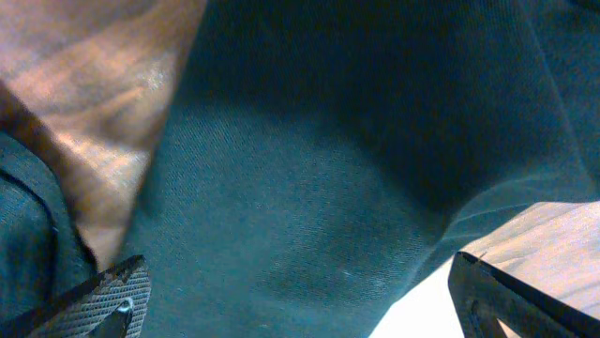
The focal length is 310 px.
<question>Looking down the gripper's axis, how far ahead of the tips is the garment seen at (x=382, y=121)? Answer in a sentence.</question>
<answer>The remaining forward travel before the fingers are even with the garment seen at (x=382, y=121) is 4.1 cm.</answer>
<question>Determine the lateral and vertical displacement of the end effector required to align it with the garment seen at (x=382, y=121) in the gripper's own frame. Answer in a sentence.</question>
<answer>In the gripper frame, pointing the fingers straight at the garment seen at (x=382, y=121) calls for a shift of 3.2 cm right and 3.9 cm up.</answer>
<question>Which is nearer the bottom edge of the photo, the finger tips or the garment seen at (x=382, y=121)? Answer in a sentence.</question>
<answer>The finger tips are closer to the bottom edge than the garment seen at (x=382, y=121).</answer>
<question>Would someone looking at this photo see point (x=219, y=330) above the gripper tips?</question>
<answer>No.</answer>
